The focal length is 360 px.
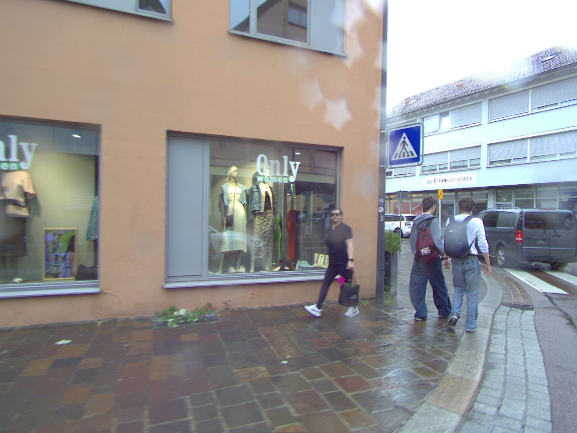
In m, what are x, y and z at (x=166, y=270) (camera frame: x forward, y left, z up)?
(5.37, 1.86, -0.79)

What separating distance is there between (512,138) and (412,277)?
20.4 meters

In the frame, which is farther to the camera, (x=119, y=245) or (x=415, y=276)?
(x=415, y=276)

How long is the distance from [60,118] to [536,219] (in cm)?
1188

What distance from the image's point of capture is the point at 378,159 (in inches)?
247

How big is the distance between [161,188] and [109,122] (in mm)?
1098

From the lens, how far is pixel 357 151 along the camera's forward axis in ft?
21.0

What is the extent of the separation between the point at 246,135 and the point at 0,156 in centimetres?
333

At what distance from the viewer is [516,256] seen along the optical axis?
35.7 ft

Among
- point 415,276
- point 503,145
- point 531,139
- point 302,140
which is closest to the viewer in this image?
point 415,276

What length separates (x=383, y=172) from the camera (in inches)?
239

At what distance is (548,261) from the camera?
1043cm

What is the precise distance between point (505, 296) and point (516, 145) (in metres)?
17.7

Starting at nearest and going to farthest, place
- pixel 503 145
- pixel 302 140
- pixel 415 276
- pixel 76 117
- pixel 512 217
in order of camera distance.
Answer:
pixel 76 117 → pixel 415 276 → pixel 302 140 → pixel 512 217 → pixel 503 145

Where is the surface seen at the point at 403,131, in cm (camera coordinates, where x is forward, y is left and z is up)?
(594, -192, 135)

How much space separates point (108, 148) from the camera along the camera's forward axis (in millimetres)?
4915

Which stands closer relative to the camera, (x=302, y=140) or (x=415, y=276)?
(x=415, y=276)

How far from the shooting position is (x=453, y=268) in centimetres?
489

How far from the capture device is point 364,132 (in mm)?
6431

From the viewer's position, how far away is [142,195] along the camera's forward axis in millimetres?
5130

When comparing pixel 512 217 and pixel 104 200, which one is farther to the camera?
pixel 512 217

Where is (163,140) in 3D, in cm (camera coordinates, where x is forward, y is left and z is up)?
(528, 187, 109)

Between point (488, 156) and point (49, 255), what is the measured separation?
24.0 m
